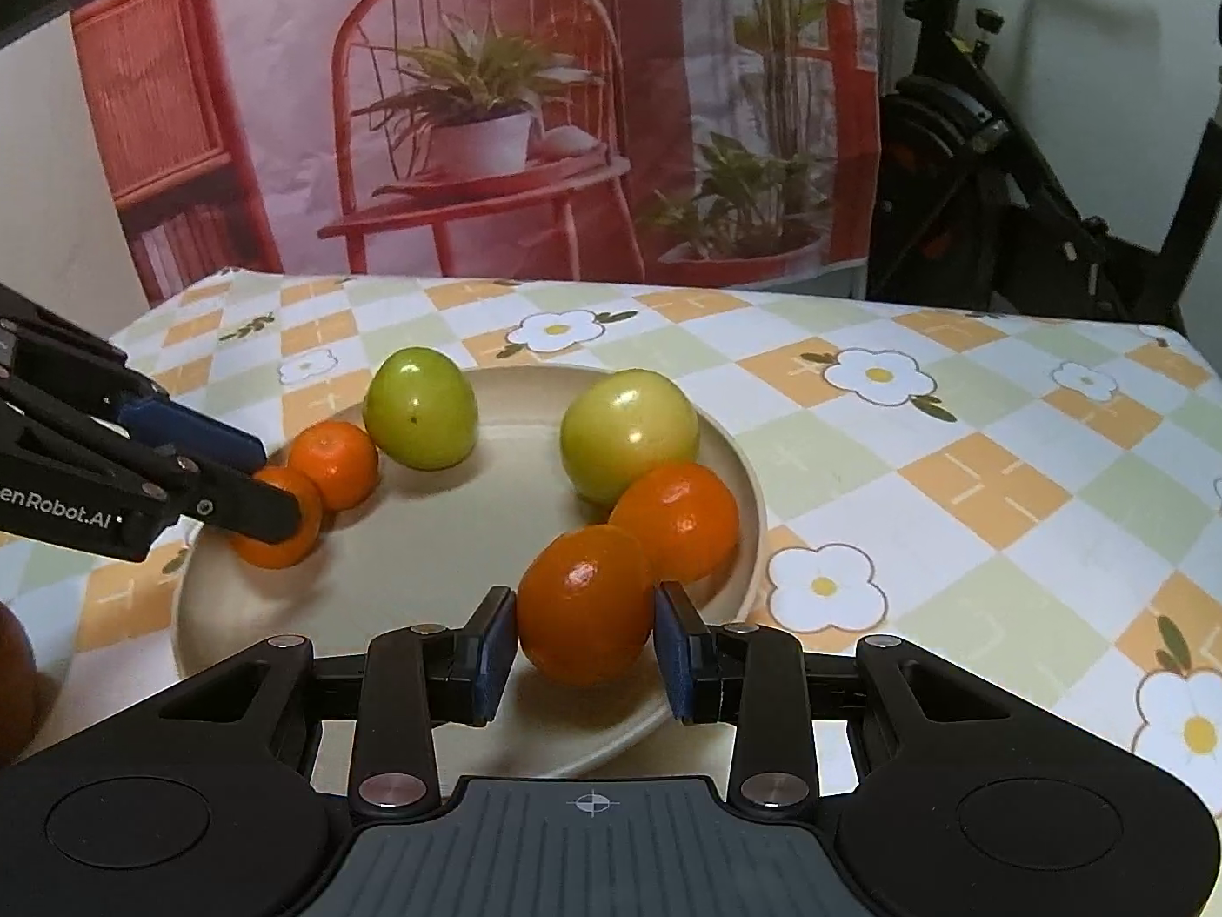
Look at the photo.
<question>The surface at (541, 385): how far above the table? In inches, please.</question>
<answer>0.8</answer>
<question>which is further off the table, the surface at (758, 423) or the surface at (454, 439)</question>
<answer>surface at (454, 439)</answer>
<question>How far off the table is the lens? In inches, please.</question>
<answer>6.1</answer>
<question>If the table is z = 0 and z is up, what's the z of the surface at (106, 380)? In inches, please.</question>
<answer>3.6</answer>
